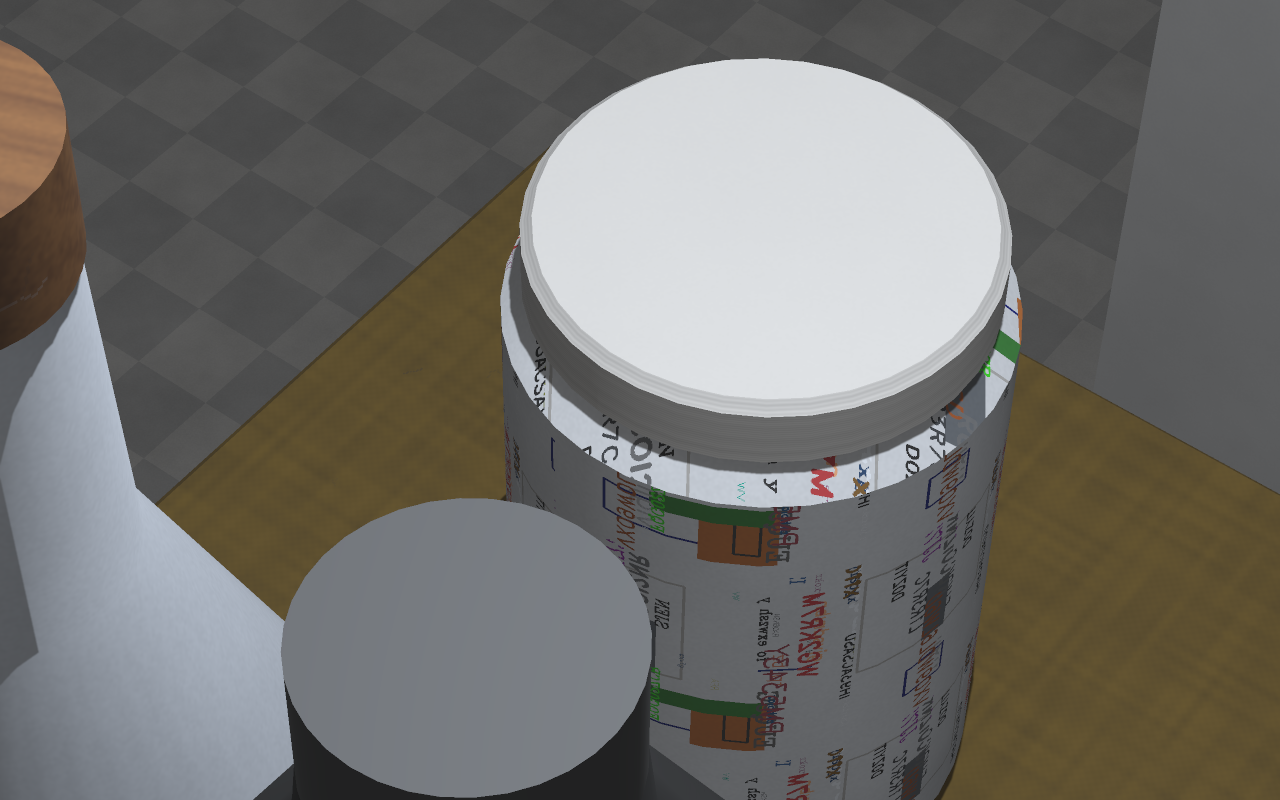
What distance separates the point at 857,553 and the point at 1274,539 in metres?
0.16

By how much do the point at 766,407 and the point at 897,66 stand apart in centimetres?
127.7

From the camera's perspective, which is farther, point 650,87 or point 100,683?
point 650,87

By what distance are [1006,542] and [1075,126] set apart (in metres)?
1.10

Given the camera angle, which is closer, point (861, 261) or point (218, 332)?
point (861, 261)

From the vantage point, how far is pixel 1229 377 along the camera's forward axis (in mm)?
1171

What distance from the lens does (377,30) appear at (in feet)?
5.85

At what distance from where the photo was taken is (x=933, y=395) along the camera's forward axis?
524mm

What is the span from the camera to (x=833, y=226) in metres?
0.54

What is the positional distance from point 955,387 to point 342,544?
265 millimetres

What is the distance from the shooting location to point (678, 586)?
0.54 m

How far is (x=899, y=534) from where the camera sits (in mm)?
539

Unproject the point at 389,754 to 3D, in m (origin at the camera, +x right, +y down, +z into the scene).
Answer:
(-0.020, 0.028, 0.260)

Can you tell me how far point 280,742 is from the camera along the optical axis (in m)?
0.39

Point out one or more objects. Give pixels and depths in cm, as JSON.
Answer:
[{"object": "jar", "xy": [774, 410], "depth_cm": 51.3}]

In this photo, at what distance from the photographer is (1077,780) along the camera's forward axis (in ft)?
2.08

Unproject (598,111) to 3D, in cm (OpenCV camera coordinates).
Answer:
(-0.7, -4.8, 55.3)

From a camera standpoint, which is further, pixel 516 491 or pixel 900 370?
pixel 516 491
